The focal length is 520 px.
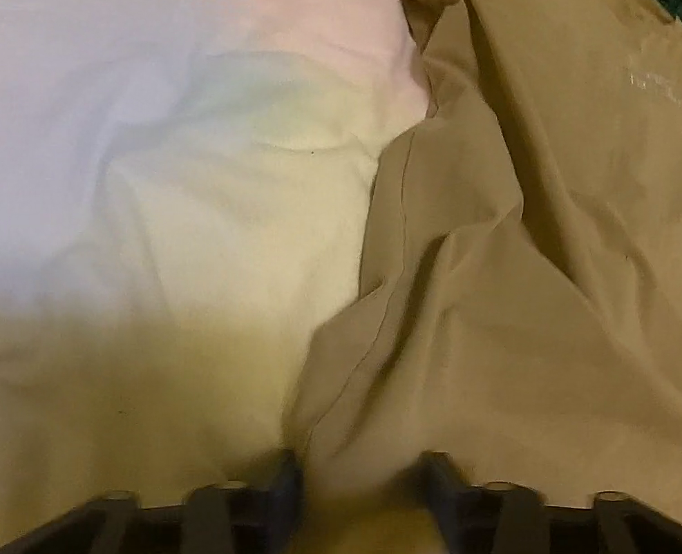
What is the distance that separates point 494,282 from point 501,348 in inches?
0.98

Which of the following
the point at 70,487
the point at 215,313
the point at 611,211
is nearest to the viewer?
the point at 70,487

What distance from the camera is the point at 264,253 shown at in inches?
6.70

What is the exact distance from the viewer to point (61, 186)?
0.159 metres

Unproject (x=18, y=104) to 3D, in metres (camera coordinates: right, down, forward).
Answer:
(-0.126, -0.071, 0.165)

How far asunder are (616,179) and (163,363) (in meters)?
0.250

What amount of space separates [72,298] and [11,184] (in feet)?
0.171

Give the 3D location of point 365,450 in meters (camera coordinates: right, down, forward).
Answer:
(0.007, 0.049, 0.141)

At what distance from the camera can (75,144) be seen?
0.167 m

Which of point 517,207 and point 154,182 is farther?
point 517,207

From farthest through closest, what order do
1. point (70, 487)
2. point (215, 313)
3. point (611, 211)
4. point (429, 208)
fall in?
point (611, 211) > point (429, 208) > point (215, 313) > point (70, 487)

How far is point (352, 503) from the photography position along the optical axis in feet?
0.452

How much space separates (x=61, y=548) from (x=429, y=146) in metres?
0.194

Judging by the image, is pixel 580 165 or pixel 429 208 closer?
pixel 429 208

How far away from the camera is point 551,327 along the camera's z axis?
18.1 centimetres

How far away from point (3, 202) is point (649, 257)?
29.4 cm

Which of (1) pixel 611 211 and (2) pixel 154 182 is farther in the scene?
(1) pixel 611 211

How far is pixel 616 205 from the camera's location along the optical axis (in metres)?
0.248

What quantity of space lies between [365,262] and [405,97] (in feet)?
0.329

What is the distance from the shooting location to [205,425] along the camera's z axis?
14.4 centimetres

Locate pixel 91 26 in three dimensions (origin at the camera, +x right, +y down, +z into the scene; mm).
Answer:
(-111, -115, 191)

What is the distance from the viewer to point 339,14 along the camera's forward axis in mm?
246

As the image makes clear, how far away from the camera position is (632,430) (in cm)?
18.2
